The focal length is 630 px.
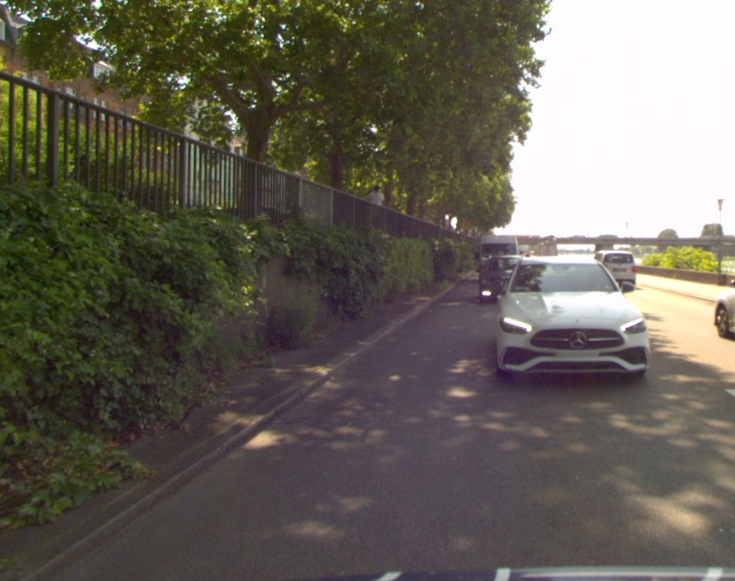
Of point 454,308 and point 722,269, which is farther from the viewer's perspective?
point 722,269

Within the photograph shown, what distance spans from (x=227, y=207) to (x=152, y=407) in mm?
3459

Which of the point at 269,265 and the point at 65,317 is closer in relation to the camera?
the point at 65,317

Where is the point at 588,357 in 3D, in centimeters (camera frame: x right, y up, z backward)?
(267, -79, -705)

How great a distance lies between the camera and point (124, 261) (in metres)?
5.31

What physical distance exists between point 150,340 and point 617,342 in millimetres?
4925

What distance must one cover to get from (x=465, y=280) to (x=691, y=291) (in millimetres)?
12579

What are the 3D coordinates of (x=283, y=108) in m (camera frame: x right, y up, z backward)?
(-1.97, 4.86, -17.35)

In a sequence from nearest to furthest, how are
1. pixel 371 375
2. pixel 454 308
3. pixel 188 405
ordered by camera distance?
1. pixel 188 405
2. pixel 371 375
3. pixel 454 308

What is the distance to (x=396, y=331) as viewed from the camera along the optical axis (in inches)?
492

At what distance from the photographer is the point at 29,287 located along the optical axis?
174 inches

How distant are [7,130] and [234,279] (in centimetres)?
251

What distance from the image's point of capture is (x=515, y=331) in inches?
275

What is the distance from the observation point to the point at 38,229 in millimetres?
4743

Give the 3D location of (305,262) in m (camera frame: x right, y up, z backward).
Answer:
(-0.82, 0.47, -10.38)

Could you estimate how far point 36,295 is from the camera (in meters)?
4.44

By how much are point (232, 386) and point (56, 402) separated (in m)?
2.48

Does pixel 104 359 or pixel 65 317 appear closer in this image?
pixel 65 317

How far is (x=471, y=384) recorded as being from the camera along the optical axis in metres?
7.80

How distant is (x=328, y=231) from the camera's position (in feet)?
39.0

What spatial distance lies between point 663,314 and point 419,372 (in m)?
9.76

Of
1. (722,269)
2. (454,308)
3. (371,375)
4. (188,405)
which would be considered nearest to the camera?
(188,405)

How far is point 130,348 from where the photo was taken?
555cm
